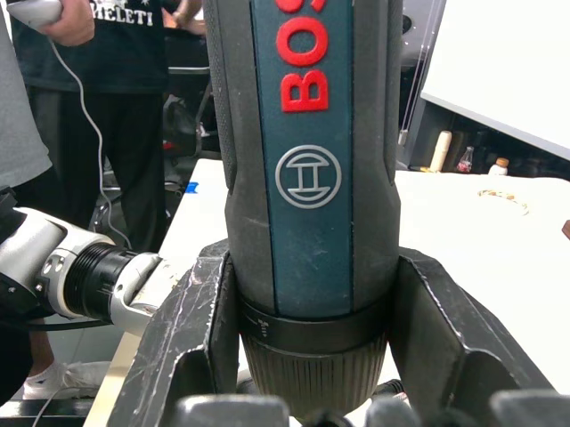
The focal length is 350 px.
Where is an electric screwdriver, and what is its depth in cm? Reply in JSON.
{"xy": [305, 70], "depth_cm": 5.9}
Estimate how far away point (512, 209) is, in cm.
63.4
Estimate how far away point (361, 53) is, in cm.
5.9
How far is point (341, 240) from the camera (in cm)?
6.6
